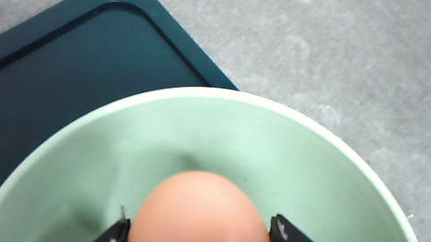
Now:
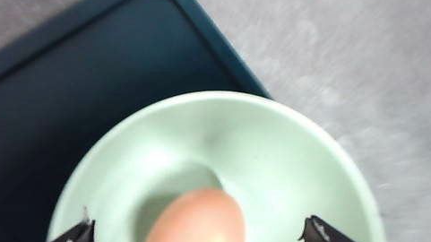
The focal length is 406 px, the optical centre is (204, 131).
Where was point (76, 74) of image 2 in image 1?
[28, 97]
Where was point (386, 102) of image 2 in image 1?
[396, 120]
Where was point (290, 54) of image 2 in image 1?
[280, 70]
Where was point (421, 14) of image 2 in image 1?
[420, 27]
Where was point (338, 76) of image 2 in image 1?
[337, 93]
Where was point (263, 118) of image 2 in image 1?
[253, 123]
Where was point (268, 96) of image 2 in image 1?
hidden
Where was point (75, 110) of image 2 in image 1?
[24, 138]
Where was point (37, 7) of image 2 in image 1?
out of view
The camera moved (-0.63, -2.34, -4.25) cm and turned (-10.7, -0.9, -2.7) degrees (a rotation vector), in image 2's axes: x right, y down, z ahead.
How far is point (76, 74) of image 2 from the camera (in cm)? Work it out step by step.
Match in image 1: (28, 97)
Lens distortion: small
With the camera's turn undone = (28, 97) rotated by (10.7, 0.9, 2.7) degrees = (33, 11)
Disparity in y = 11 - 74 = -63 px
Pixels from centre = 11 - 131 = -120 px
Depth = (focal length * move down - pixels from centre * move ahead) / disparity = (406 * (-2.34) - (-120) * (-4.25)) / (-63) = (-950.04 - 510) / (-63) = -1460.04 / (-63) = 23.2 cm
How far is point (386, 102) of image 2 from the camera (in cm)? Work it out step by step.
Match in image 1: (396, 120)
Lens distortion: small
With the camera's turn undone = (396, 120) rotated by (10.7, 0.9, 2.7) degrees = (410, 52)
Disparity in y = 52 - 102 = -50 px
Pixels from centre = 52 - 131 = -79 px
Depth = (focal length * move down - pixels from centre * move ahead) / disparity = (406 * (-2.34) - (-79) * (-4.25)) / (-50) = (-950.04 - 335.75) / (-50) = -1285.79 / (-50) = 25.7 cm
